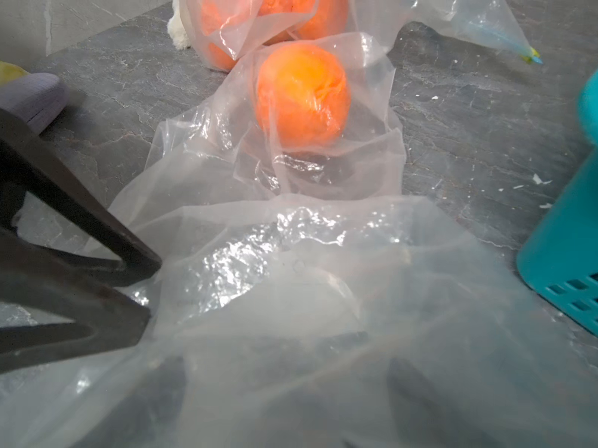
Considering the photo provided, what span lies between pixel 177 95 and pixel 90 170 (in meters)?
0.120

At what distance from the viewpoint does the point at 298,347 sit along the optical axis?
0.463ft

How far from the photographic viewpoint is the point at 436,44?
0.977ft

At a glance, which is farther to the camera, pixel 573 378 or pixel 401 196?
pixel 401 196

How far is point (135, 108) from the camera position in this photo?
277mm

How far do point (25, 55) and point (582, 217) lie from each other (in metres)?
0.702

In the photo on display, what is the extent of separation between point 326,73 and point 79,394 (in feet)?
0.804

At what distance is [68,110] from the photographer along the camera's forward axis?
285 mm

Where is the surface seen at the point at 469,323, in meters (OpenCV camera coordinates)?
(0.097, 0.053, 0.147)

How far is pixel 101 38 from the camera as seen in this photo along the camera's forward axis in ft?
1.248

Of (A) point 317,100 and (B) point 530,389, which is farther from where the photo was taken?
(A) point 317,100

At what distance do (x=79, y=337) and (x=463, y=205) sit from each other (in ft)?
0.732

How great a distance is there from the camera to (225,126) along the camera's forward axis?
0.233 m

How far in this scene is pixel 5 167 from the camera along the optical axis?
8.3cm

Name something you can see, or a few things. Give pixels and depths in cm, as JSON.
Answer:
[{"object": "orange", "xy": [303, 93], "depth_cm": 17.6}]

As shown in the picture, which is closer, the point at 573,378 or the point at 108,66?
the point at 573,378

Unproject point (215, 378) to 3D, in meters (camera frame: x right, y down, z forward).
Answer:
(-0.046, 0.079, 0.137)

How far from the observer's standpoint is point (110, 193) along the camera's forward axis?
0.706ft
